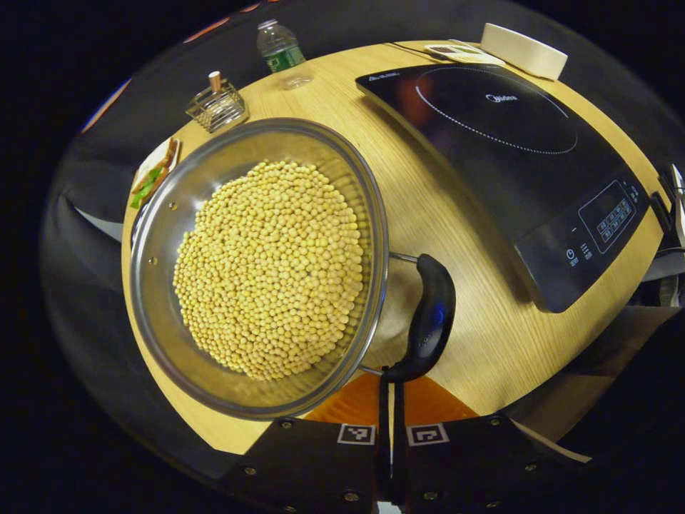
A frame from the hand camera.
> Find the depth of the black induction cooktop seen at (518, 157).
About 12cm.
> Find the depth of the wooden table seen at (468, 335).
About 15cm.
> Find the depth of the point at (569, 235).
About 10cm.
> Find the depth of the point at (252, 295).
About 19cm.
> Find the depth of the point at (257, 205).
About 21cm.
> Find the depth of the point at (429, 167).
About 19cm.
